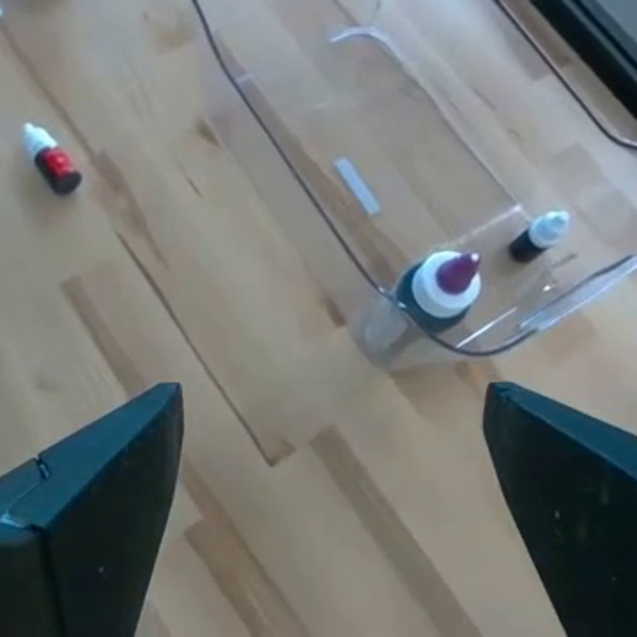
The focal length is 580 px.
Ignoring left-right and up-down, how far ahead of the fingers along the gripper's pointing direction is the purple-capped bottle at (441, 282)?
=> About 14.4 cm
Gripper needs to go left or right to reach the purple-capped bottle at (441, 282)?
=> Right
